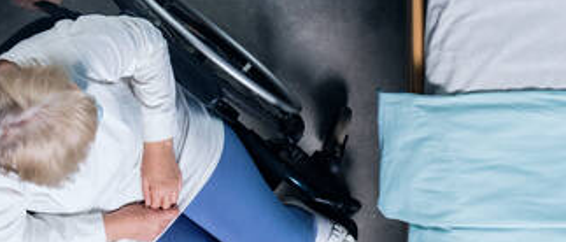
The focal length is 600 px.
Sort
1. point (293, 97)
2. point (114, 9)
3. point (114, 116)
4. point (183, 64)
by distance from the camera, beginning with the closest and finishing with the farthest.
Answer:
point (114, 116) < point (183, 64) < point (293, 97) < point (114, 9)

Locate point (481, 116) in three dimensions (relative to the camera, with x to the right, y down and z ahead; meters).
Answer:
(0.46, -0.01, 1.33)

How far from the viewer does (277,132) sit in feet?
6.42

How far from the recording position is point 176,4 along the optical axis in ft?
5.65

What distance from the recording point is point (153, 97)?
1182mm

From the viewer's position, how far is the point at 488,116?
4.37ft

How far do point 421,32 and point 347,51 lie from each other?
18.2 inches

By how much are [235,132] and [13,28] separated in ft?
3.27

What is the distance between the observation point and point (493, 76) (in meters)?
1.37

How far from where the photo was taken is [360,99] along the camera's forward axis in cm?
194

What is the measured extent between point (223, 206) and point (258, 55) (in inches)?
28.0

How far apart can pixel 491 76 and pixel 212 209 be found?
73 cm

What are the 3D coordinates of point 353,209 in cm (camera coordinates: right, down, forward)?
(21, 26, 172)

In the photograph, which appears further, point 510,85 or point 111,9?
point 111,9

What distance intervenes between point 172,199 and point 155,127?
0.19 meters

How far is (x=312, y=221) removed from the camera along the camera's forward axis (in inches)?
66.2

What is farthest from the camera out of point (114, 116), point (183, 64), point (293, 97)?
point (293, 97)

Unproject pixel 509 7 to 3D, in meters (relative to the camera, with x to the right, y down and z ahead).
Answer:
(0.53, -0.26, 1.36)

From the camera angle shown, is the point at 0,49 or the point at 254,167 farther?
the point at 254,167

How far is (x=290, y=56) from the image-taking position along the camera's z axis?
1.99 metres

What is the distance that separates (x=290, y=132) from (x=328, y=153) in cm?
14

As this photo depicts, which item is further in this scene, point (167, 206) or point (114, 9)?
point (114, 9)

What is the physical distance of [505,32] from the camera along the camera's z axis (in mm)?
1365
